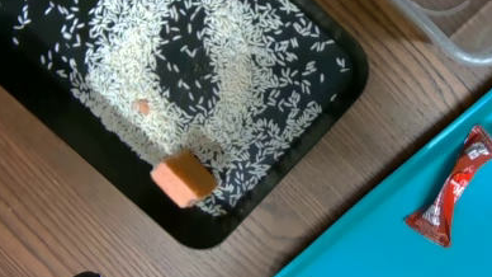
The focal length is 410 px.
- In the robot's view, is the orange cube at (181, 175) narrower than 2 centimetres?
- nope
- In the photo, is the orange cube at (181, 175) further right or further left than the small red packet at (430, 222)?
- left
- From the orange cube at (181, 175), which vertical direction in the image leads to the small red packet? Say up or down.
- down
